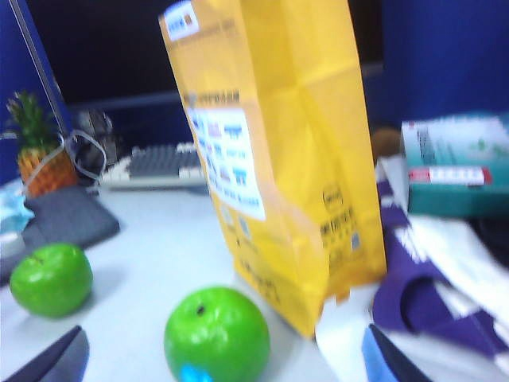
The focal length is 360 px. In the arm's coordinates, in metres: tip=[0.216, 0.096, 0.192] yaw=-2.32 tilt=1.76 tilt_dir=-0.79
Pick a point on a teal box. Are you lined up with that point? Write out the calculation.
Teal box: pixel (457, 163)
Going straight down, the gripper lands: below the picture
Error right in the picture ~ 0.192 m
Error up in the picture ~ 0.273 m
Picture right, in the arm's axes = (cos(yaw), sin(yaw)) = (cos(-2.32), sin(-2.32)) = (-0.681, -0.732)
Picture up, in the arm's axes = (-sin(yaw), cos(yaw)) = (0.732, -0.681)
Move = error right * picture right + error up * picture up = 0.192 * (-0.681, -0.732) + 0.273 * (0.732, -0.681) = (0.069, -0.326) m
Target = tip + move = (0.216, 0.096) + (0.069, -0.326) = (0.285, -0.230) m
Length of the move = sqrt(0.069**2 + (-0.326)**2) = 0.333 m
Lined up (within 0.02 m)? 0.333 >= 0.02, so no
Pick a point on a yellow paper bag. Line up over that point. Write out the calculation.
Yellow paper bag: pixel (278, 152)
Going straight down, the gripper lands: below the picture
Error right in the picture ~ 0.020 m
Error up in the picture ~ 0.172 m
Picture right, in the arm's axes = (cos(yaw), sin(yaw)) = (cos(-2.32), sin(-2.32)) = (-0.681, -0.732)
Picture up, in the arm's axes = (-sin(yaw), cos(yaw)) = (0.732, -0.681)
Move = error right * picture right + error up * picture up = 0.020 * (-0.681, -0.732) + 0.172 * (0.732, -0.681) = (0.112, -0.132) m
Target = tip + move = (0.216, 0.096) + (0.112, -0.132) = (0.328, -0.036) m
Length of the move = sqrt(0.112**2 + (-0.132)**2) = 0.173 m
Lined up before moving (within 0.02 m)? 0.173 >= 0.02, so no
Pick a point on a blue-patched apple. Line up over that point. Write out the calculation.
Blue-patched apple: pixel (216, 335)
Going straight down, the gripper lands: below the picture
Error right in the picture ~ -0.043 m
Error up in the picture ~ 0.128 m
Picture right, in the arm's axes = (cos(yaw), sin(yaw)) = (cos(-2.32), sin(-2.32)) = (-0.681, -0.732)
Picture up, in the arm's axes = (-sin(yaw), cos(yaw)) = (0.732, -0.681)
Move = error right * picture right + error up * picture up = -0.043 * (-0.681, -0.732) + 0.128 * (0.732, -0.681) = (0.123, -0.056) m
Target = tip + move = (0.216, 0.096) + (0.123, -0.056) = (0.339, 0.040) m
Length of the move = sqrt(0.123**2 + (-0.056)**2) = 0.135 m
Lined up before moving (within 0.02 m)? 0.135 >= 0.02, so no
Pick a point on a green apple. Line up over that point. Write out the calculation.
Green apple: pixel (50, 278)
Going straight down, the gripper lands: below the picture
Error right in the picture ~ -0.237 m
Error up in the picture ~ 0.245 m
Picture right, in the arm's axes = (cos(yaw), sin(yaw)) = (cos(-2.32), sin(-2.32)) = (-0.681, -0.732)
Picture up, in the arm's axes = (-sin(yaw), cos(yaw)) = (0.732, -0.681)
Move = error right * picture right + error up * picture up = -0.237 * (-0.681, -0.732) + 0.245 * (0.732, -0.681) = (0.341, 0.007) m
Target = tip + move = (0.216, 0.096) + (0.341, 0.007) = (0.557, 0.103) m
Length of the move = sqrt(0.341**2 + 0.007**2) = 0.341 m
Lined up before moving (within 0.02 m)? 0.341 >= 0.02, so no
